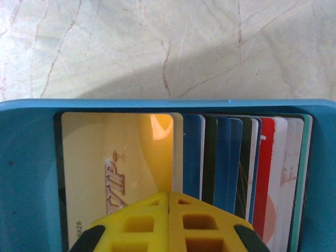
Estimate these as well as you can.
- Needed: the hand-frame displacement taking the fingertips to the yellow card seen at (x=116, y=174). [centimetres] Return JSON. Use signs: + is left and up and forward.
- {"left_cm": 2.5, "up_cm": 0.9, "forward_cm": 1.0}
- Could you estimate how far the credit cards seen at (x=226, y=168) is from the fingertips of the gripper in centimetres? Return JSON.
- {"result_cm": 3.3}
